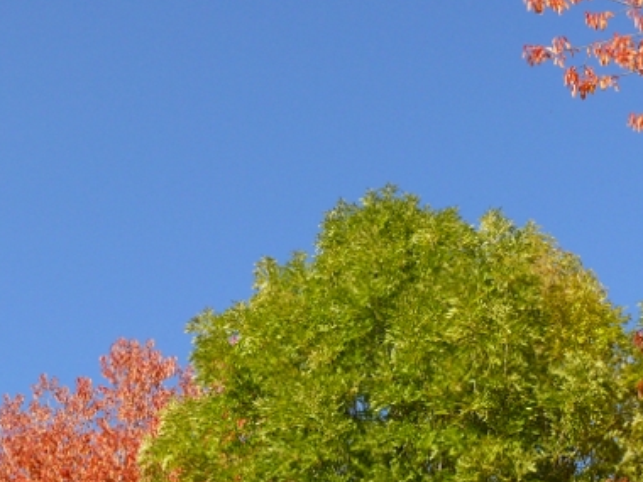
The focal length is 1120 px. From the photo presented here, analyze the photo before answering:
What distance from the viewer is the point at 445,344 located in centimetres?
2006

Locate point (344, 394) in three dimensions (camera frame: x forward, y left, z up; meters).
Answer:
(20.22, -0.41, -2.80)

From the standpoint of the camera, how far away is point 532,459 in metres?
18.8

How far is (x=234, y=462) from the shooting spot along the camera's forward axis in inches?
816

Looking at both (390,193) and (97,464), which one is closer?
(390,193)

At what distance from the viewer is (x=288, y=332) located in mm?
21344

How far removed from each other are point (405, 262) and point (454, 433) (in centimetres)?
430

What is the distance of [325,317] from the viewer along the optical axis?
2115cm

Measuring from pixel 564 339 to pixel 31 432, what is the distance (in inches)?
594

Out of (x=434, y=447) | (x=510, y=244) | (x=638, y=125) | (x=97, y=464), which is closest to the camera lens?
(x=638, y=125)

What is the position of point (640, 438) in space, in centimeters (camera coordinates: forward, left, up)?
(2091, -588, -367)

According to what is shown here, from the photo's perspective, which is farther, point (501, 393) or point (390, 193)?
point (390, 193)

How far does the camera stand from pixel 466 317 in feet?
65.5

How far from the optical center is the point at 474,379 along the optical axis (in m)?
19.6

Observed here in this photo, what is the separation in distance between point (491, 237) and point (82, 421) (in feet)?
46.3

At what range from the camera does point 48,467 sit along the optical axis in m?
29.2

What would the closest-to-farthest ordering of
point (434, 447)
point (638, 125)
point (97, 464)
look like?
point (638, 125) → point (434, 447) → point (97, 464)

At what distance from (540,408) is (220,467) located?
5.97 metres

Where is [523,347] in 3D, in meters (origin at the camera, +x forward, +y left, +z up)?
(20.71, -3.69, -1.97)

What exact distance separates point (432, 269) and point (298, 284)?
2689 millimetres

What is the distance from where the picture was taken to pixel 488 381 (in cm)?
1956

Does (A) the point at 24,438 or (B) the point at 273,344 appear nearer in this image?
(B) the point at 273,344

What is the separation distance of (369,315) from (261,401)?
2619 millimetres
